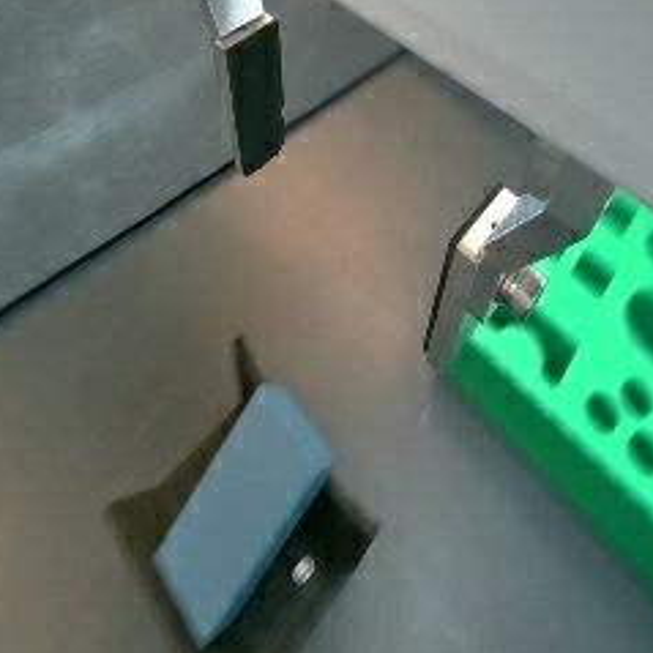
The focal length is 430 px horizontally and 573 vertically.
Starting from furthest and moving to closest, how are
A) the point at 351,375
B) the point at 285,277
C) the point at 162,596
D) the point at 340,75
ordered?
the point at 340,75 > the point at 285,277 > the point at 351,375 > the point at 162,596

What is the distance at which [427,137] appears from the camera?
483 mm

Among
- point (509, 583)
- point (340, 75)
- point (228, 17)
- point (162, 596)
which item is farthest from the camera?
point (340, 75)

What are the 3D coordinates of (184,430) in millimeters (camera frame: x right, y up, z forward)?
(-105, -57, 313)

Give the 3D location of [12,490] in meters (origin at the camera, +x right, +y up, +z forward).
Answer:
(-0.211, -0.083, 0.284)

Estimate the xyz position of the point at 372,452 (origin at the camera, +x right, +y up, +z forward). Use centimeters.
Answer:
(3.5, -7.1, 32.2)

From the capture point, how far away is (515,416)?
320 mm

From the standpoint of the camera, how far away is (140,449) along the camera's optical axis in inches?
11.98

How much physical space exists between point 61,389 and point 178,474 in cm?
10.8

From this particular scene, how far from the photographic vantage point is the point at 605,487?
28.9 cm

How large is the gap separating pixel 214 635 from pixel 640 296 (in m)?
0.375

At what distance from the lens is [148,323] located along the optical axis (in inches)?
13.63

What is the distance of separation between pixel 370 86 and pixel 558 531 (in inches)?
15.94

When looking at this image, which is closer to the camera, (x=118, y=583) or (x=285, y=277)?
(x=118, y=583)

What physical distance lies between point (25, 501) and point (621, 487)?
39.5cm

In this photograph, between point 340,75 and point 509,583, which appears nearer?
point 509,583

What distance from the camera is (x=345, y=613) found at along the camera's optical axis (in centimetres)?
27.5

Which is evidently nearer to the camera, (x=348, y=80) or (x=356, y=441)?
(x=356, y=441)

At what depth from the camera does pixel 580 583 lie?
298mm

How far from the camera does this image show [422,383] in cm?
35.1

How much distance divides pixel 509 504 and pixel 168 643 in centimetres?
24.3

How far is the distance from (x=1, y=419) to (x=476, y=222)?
0.341 meters

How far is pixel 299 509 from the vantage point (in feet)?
0.743
